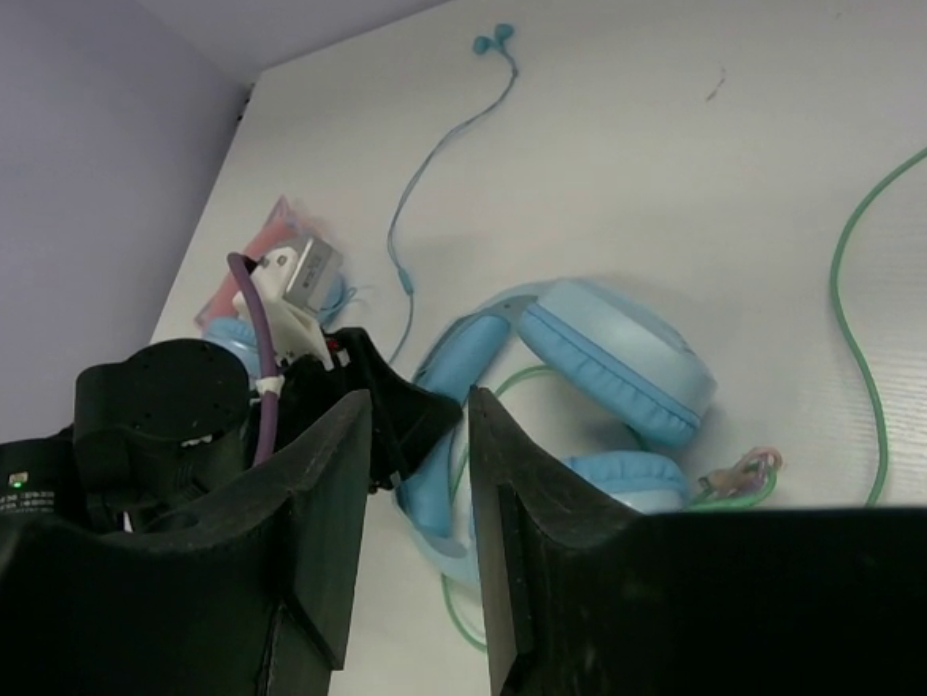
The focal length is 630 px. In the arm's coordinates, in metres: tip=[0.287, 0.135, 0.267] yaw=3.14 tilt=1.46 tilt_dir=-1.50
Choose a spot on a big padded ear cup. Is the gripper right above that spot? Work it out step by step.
Big padded ear cup: pixel (608, 344)
Going straight down, the gripper lands at: (718, 564)
Error right in the picture ≈ -0.005 m
Error up in the picture ≈ 0.088 m
Picture right, in the arm's axes = (cos(yaw), sin(yaw)) = (cos(3.14), sin(3.14)) = (-1.000, 0.002)
Picture up, in the arm's axes = (-sin(yaw), cos(yaw)) = (-0.002, -1.000)
Move = error right * picture right + error up * picture up = -0.005 * (-1.000, 0.002) + 0.088 * (-0.002, -1.000) = (0.005, -0.088) m
New position = tip + move = (0.287, 0.135) + (0.005, -0.088) = (0.292, 0.047) m
Length of the move = sqrt(0.005^2 + (-0.088)^2) = 0.088 m
Lined up (within 0.02 m)? 0.088 >= 0.02, so no
